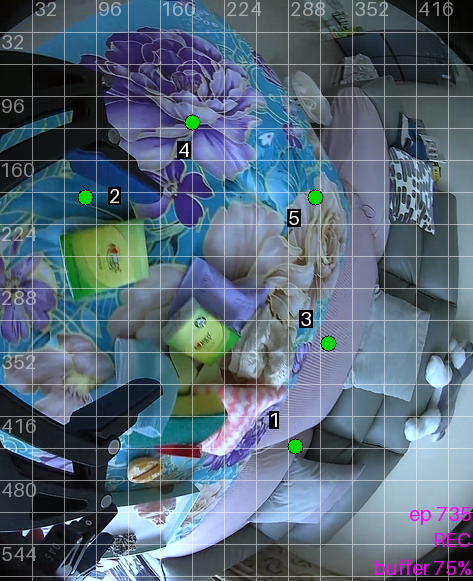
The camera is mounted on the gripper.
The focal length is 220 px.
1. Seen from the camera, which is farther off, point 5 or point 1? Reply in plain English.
Seen from the camera, of point 5 and point 1 the further one is point 1.
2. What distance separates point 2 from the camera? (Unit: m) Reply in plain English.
The camera's distance to point 2 comes out to 0.13 metres.
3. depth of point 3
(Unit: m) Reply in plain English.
From the lens, point 3 is about 0.48 metres away.
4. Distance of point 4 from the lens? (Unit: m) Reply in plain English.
Relative to the camera, point 4 sits at a depth of 0.17 metres.
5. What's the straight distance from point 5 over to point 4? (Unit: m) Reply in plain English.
The Euclidean distance from point 5 to point 4 measures 0.22 metres.
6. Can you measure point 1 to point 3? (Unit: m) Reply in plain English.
The estimated distance from point 3 to point 1 is 0.46 metres.
